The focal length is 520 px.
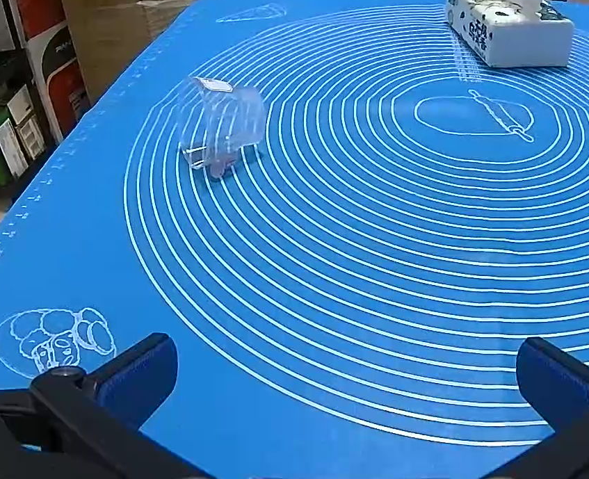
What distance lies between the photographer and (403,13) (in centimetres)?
56.0

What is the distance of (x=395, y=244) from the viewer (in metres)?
0.291

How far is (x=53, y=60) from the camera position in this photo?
111.8 centimetres

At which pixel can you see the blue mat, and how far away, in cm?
(349,262), 28.4 cm

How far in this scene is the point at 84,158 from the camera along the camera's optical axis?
1.275 feet

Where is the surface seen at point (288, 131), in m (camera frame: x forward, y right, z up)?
(0.389, -0.005, 0.082)

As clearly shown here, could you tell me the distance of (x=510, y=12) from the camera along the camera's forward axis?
0.415 m

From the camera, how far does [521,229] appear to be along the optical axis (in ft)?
0.947

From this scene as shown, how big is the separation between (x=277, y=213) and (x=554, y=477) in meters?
0.269

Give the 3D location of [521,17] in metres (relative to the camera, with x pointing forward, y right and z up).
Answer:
(0.409, 0.204, 0.202)

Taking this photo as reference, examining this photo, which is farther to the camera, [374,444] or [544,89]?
[544,89]

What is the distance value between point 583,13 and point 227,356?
2.037 ft

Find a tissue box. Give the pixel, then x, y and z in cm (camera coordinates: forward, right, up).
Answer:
(510,26), at (41.1, 19.1, 19.3)

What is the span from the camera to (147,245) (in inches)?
12.20

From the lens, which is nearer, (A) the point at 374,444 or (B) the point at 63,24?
(A) the point at 374,444

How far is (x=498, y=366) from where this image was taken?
225 mm

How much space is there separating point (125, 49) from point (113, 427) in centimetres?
115.6

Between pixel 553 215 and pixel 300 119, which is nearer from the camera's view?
pixel 553 215

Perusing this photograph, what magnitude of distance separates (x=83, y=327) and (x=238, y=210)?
0.393 ft

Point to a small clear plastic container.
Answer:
(218, 130)
